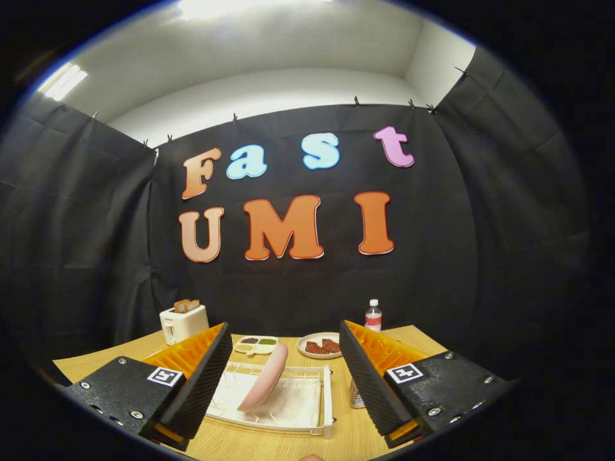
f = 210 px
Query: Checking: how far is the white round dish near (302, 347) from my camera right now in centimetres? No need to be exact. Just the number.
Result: 60
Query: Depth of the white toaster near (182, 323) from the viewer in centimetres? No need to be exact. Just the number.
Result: 53
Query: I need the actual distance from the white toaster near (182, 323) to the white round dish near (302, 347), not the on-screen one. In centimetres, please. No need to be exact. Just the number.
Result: 41
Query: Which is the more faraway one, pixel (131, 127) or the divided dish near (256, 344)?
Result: pixel (131, 127)
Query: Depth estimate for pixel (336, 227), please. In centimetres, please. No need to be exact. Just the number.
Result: 87
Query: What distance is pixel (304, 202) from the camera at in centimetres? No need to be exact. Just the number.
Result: 91
